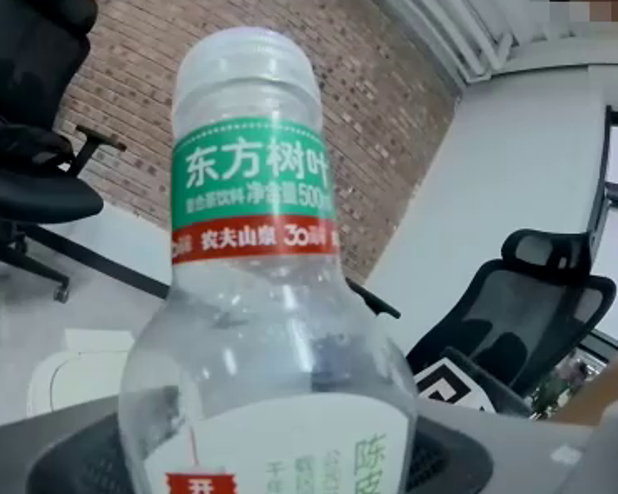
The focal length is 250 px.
Q: So which is further, point (253,266) or point (67,174)?
A: Point (67,174) is further away.
Q: Which is further into the scene, point (87,371) or point (358,105)?
A: Point (358,105), by depth.
Q: If you measured from the camera, would point (431,142) or point (465,261) be closer?
A: It looks like point (465,261) is nearer.
Q: camera to point (423,256) distance pls
A: Somewhere near 1.70 metres.
Q: How much distance lies between point (465,261) and point (67,174), point to point?
A: Roughly 2.01 metres in a straight line.
